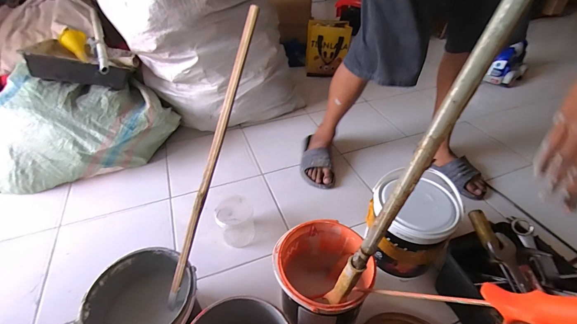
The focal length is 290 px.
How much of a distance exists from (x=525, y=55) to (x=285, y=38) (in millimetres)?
1185

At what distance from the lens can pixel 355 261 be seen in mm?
433

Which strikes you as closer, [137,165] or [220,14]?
[220,14]

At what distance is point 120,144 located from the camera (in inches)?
34.05

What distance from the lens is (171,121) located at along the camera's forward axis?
37.39 inches

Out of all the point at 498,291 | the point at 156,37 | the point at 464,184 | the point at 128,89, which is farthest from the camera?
the point at 128,89

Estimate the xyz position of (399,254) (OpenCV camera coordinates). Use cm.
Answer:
(24.8, 20.7, 64.2)

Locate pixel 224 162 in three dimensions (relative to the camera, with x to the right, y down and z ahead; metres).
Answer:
(-0.216, 0.001, 0.970)

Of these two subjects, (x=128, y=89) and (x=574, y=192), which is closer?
(x=574, y=192)

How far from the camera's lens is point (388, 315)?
0.602 metres

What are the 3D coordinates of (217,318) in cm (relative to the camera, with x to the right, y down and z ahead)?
(-13.9, 30.7, 56.7)

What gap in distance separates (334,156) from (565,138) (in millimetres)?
714

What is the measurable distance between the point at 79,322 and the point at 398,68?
74.9cm

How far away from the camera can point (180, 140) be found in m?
1.090

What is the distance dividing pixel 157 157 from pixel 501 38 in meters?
1.008

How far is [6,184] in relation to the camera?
846mm

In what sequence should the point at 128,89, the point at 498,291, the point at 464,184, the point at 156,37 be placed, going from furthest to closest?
the point at 128,89, the point at 464,184, the point at 156,37, the point at 498,291

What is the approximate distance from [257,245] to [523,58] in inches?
61.96

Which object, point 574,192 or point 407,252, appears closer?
point 574,192

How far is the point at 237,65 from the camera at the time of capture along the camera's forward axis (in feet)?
1.576

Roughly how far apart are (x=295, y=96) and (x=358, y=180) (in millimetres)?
471

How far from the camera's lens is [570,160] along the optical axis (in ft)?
1.097

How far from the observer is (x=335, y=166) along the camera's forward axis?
0.993 metres
